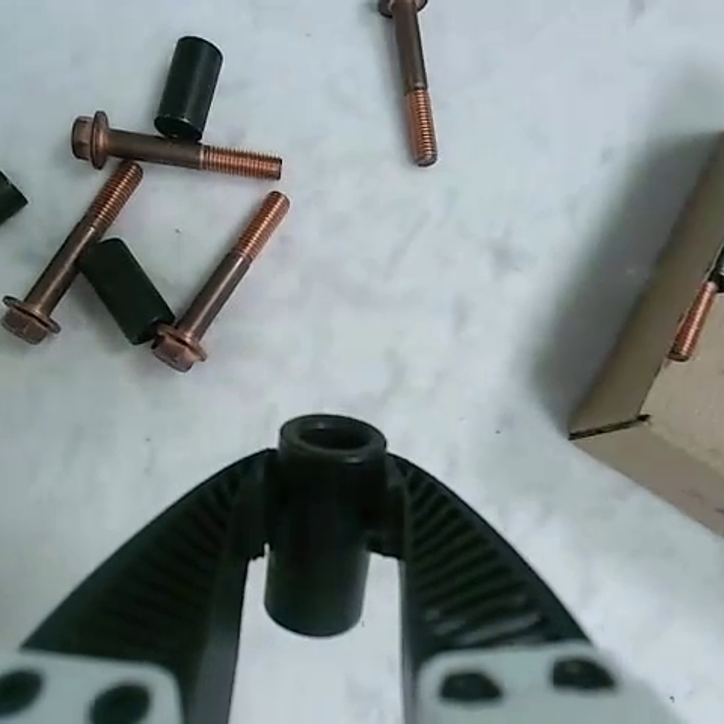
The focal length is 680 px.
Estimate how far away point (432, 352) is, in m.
0.25
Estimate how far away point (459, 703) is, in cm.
7.2
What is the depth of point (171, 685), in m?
0.07
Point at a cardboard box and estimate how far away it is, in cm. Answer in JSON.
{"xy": [714, 430], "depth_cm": 24.5}
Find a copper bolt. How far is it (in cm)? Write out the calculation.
Pixel: (177, 346)
Opposite edges: (169, 365), (249, 222)
Size in pixels = √((249 - 169)² + (365 - 222)²) = 164 px
True size ≈ 5.9 cm
Depth = focal length · true size / size in pixels = 680 · 5.9 / 164 = 24.5 cm
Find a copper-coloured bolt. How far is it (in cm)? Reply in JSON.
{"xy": [97, 142], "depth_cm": 23.8}
